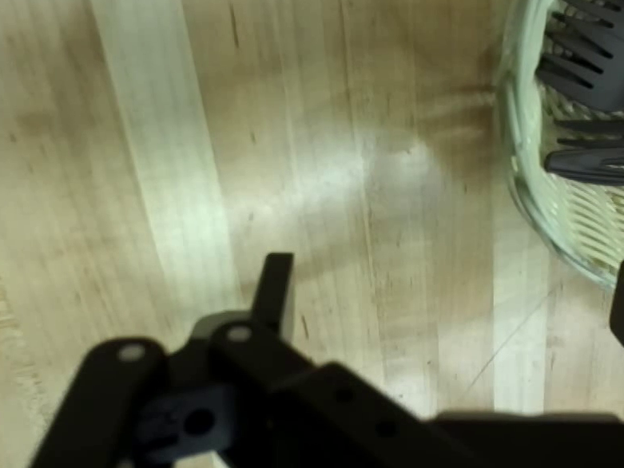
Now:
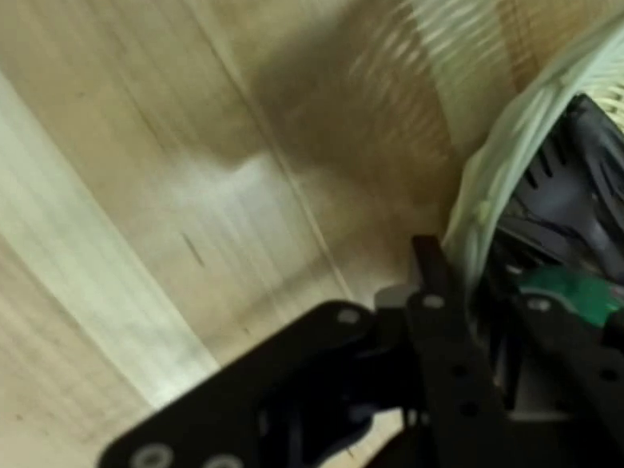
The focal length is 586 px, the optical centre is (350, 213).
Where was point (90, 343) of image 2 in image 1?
[109, 88]
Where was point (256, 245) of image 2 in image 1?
[291, 49]
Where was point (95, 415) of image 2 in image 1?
[84, 171]
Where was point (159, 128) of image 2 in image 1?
out of view
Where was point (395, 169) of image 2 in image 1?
[434, 25]
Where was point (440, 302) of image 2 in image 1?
on the gripper
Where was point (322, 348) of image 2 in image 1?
on the gripper
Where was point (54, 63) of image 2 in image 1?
out of view
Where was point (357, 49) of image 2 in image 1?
out of view
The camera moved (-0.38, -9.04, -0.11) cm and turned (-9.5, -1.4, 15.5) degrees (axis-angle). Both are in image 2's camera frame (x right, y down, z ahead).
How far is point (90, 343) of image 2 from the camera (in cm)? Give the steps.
Same point in image 1: (109, 88)
Lens distortion: small
Corrected for the turn = (109, 88) rotated by (9.5, 1.4, -15.5) degrees = (77, 56)
Shift in y = 56 − 343 = -287 px
Pixels from centre = 56 − 213 = -157 px
Depth = (focal length × move down − pixels from centre × move ahead) ÷ shift = (586 × (-9.04) − (-157) × (-0.11)) ÷ (-287) = (-5297.44 − 17.27) ÷ (-287) = -5314.71 ÷ (-287) = 18.5 cm
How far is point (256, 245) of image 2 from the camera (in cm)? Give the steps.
Same point in image 1: (291, 49)
Lens distortion: small
Corrected for the turn = (291, 49) rotated by (9.5, 1.4, -15.5) degrees = (245, -38)
Shift in y = -38 − 245 = -283 px
Pixels from centre = -38 − 213 = -251 px
Depth = (focal length × move down − pixels from centre × move ahead) ÷ shift = (586 × (-9.04) − (-251) × (-0.11)) ÷ (-283) = (-5297.44 − 27.61) ÷ (-283) = -5325.05 ÷ (-283) = 18.8 cm
